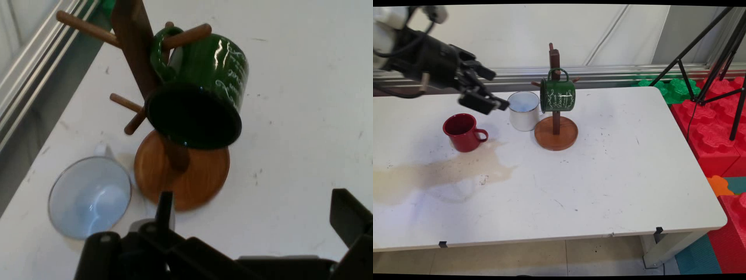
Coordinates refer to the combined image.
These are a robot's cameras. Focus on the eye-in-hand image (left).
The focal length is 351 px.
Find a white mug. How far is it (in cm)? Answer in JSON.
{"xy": [90, 195], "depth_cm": 53.6}
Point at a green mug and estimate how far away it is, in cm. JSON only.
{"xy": [200, 87], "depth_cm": 28.8}
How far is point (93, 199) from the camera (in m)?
0.542
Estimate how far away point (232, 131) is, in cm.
32.0
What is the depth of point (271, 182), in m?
0.517
